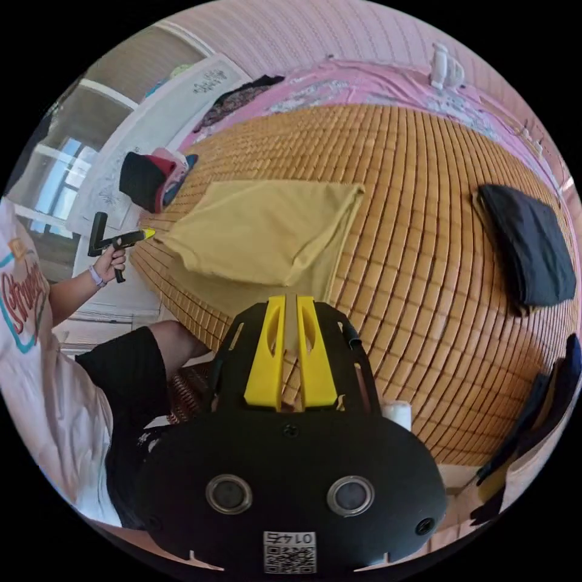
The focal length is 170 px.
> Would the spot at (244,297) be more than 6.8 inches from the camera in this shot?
Yep
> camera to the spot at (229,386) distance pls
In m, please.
0.061 meters
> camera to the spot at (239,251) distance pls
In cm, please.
31.2 centimeters
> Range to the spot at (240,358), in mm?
73 millimeters
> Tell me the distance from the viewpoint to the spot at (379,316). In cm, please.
21.2 centimeters
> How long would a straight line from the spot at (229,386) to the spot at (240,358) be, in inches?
0.6 inches
